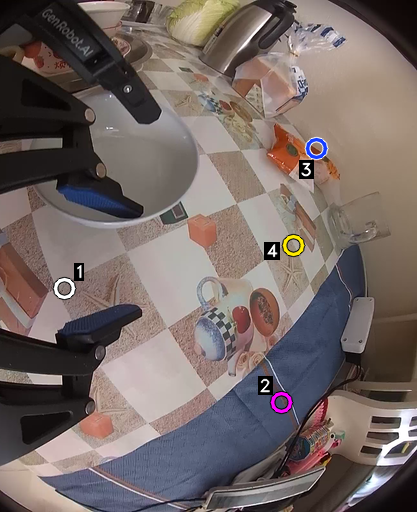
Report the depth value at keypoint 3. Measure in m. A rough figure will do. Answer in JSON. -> {"result_m": 0.33}
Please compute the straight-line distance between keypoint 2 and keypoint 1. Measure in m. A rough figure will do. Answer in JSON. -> {"result_m": 0.25}
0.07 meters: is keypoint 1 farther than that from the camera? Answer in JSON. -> {"result": true}
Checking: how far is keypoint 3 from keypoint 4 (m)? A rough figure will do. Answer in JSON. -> {"result_m": 0.30}
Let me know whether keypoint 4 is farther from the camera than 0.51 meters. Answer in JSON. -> {"result": false}
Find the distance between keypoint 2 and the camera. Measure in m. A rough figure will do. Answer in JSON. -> {"result_m": 0.17}
